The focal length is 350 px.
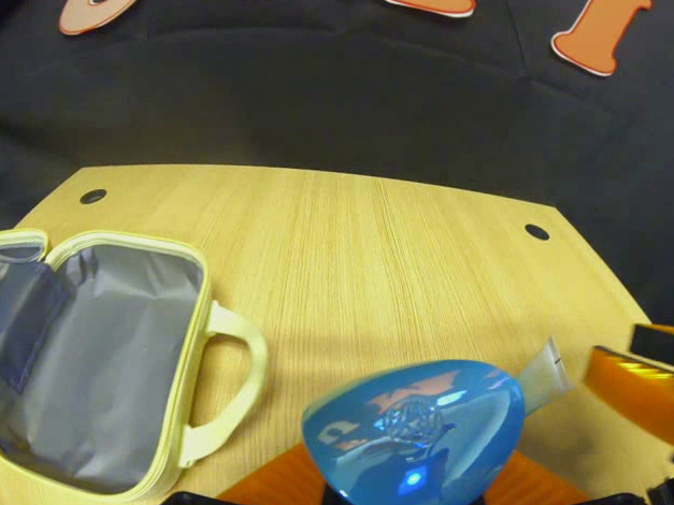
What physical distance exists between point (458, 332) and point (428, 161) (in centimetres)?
38.7

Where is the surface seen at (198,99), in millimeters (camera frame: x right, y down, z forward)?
(-254, -303, 515)

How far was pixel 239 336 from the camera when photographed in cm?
28.9

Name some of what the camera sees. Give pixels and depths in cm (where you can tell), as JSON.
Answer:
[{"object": "pale yellow suitcase", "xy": [73, 360]}, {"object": "glossy blue skin care bottle", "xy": [416, 434], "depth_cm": 8.8}, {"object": "wooden table", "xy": [363, 242], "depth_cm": 45.9}]

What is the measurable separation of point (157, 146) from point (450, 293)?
0.609m

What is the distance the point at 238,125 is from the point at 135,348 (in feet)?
1.448

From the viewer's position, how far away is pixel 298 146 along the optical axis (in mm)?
585

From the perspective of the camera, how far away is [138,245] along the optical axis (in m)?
0.340

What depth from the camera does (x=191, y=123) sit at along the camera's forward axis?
1.807ft

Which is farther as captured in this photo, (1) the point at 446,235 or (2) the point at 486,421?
(1) the point at 446,235

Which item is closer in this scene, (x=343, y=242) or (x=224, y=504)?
(x=224, y=504)

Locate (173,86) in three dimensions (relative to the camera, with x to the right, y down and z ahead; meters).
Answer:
(-0.302, -0.330, 0.491)

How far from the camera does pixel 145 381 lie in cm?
26.5

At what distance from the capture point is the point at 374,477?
0.273 feet

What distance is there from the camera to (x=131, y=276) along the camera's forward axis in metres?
0.354

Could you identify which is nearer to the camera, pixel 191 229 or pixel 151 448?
pixel 151 448

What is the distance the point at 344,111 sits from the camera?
52.3cm

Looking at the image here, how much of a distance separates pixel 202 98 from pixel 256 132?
0.127 meters
